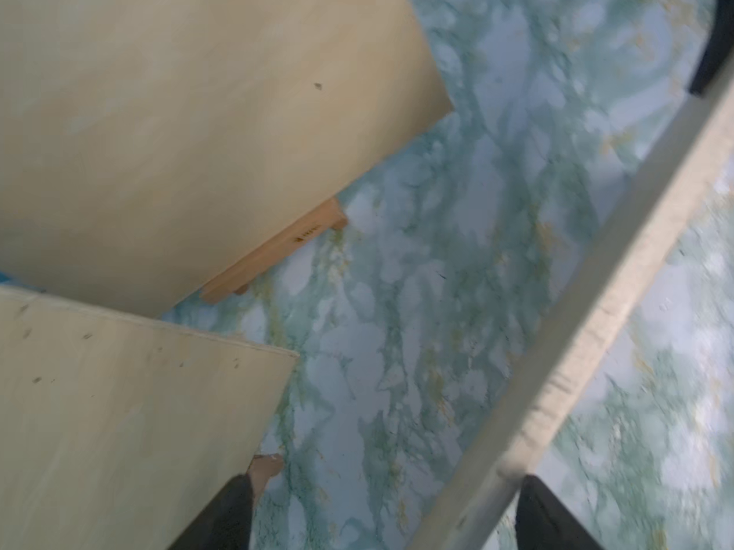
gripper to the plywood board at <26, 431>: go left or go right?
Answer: Left, as far as I can tell.
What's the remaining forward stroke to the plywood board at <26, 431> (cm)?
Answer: 2.0 cm in the pointing direction.
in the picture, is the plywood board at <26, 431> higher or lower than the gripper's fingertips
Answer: The plywood board at <26, 431> is higher in the picture.
